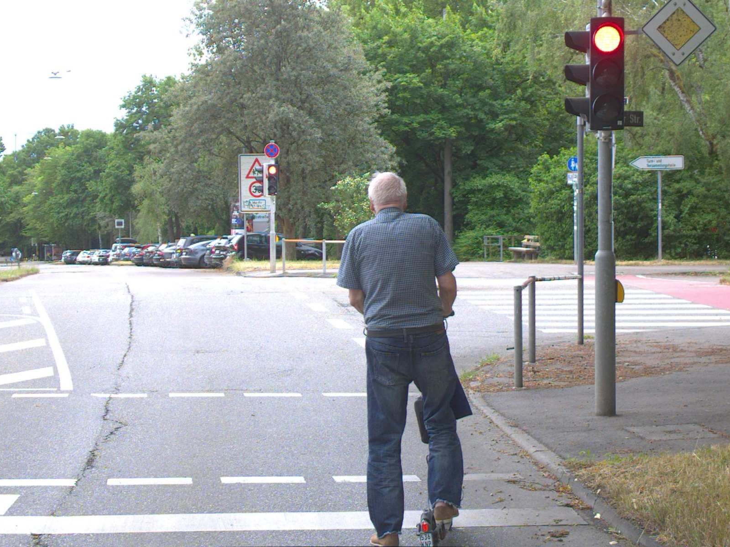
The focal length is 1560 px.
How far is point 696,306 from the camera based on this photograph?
26984mm

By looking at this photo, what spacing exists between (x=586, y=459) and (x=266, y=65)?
4497 cm

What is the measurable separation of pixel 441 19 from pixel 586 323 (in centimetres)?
3860

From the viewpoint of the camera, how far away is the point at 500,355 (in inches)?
721

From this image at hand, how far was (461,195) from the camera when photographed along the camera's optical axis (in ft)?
206

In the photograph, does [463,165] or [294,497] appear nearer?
[294,497]

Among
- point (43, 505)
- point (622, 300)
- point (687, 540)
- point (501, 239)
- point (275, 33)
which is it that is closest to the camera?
point (687, 540)

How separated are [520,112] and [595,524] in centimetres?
5370

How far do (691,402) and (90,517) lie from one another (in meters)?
6.43

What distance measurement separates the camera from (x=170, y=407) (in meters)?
13.7

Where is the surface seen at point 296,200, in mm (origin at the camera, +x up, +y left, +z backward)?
(2472, 2313, -52988)

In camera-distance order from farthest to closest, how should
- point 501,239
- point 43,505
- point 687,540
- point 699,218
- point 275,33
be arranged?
1. point 501,239
2. point 275,33
3. point 699,218
4. point 43,505
5. point 687,540

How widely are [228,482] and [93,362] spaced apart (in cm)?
804

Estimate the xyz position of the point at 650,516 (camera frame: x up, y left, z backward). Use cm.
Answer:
(-120, -142, -782)

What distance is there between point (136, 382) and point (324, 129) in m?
35.8

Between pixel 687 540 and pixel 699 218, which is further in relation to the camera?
pixel 699 218

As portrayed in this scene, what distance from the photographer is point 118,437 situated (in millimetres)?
11755

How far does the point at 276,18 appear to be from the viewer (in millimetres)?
51756

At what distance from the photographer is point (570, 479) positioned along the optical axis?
9.59m

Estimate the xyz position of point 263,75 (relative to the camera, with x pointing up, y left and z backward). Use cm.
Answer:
(650, 334, -5152)

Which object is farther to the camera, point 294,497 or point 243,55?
point 243,55

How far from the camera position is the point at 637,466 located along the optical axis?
9.43m

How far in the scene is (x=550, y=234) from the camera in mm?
59993
